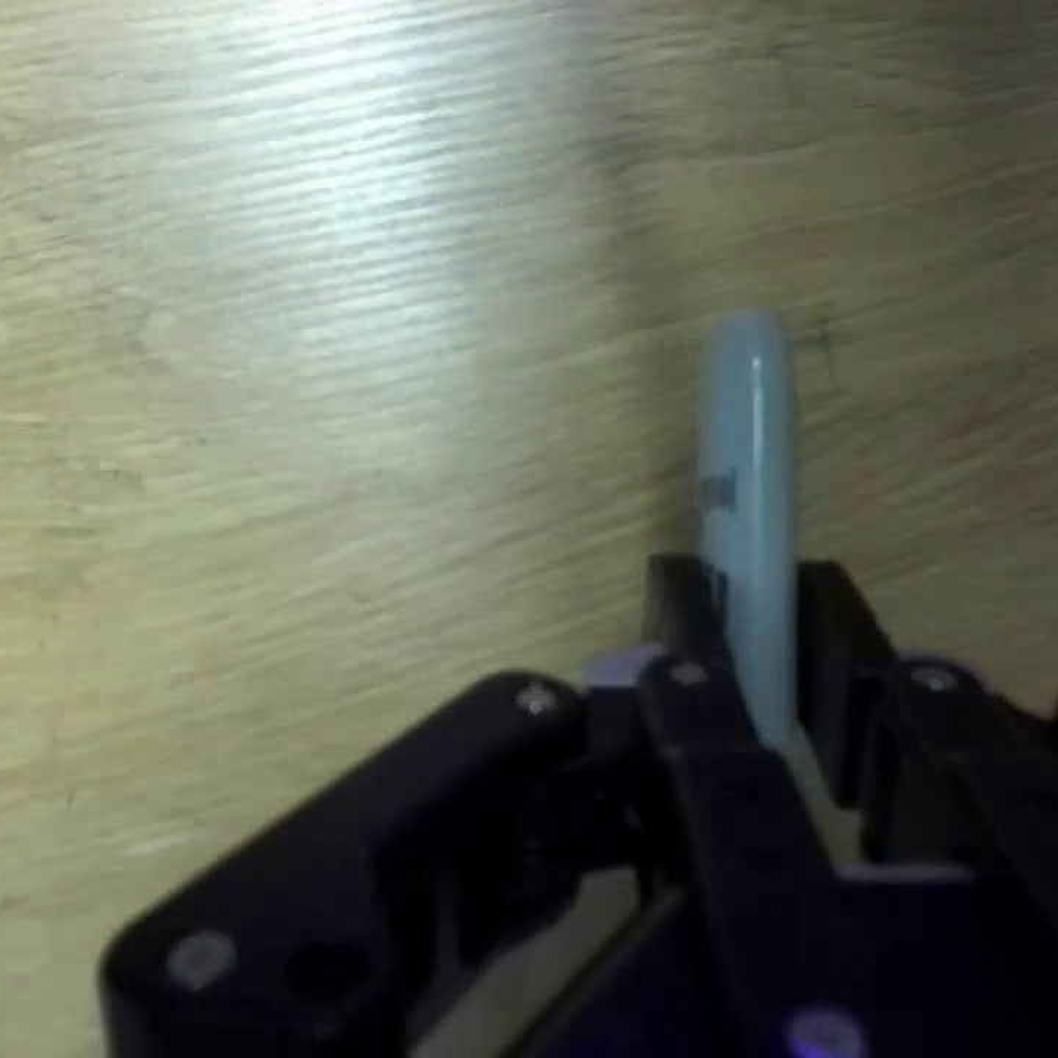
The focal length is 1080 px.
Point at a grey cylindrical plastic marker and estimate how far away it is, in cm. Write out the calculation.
Position in the image: (748, 413)
Edge pixels: (701, 529), (795, 529)
Apparent size = 795 - 701 = 94 px
Real size ≈ 1.5 cm
Depth = focal length · real size / apparent size = 1080 · 1.5 / 94 = 17.2 cm
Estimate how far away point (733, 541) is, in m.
0.17
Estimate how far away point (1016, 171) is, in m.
0.26
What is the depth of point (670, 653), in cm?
13.5
